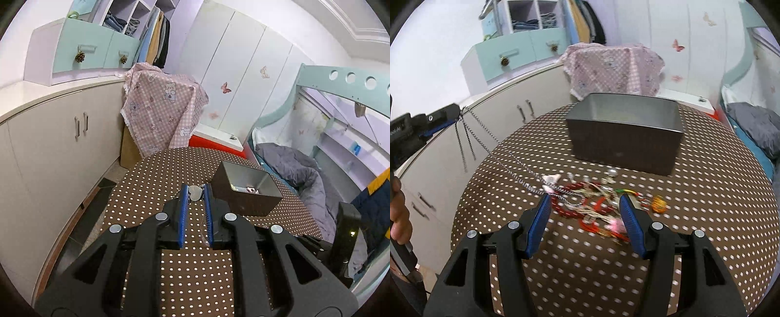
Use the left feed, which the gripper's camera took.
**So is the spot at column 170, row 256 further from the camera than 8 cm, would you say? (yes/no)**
Yes.

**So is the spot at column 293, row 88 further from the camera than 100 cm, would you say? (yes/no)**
Yes.

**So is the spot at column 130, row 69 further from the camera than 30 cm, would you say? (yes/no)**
Yes.

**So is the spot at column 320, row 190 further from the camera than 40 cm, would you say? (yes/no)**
Yes.

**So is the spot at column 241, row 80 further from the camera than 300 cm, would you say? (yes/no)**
No.

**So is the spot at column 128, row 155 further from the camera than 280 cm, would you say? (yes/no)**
No.

